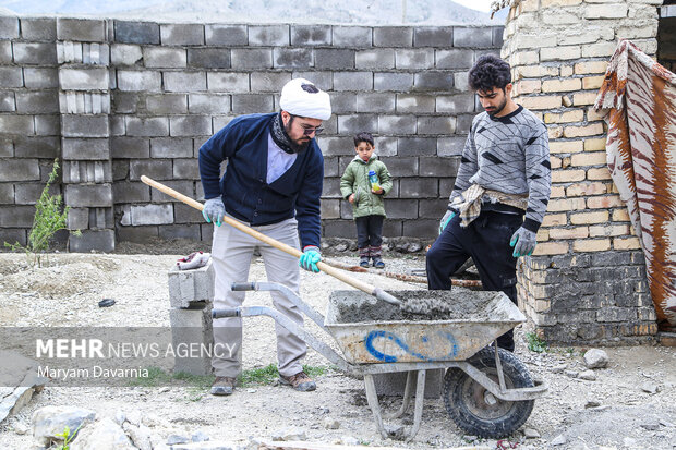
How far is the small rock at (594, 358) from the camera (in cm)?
467.6
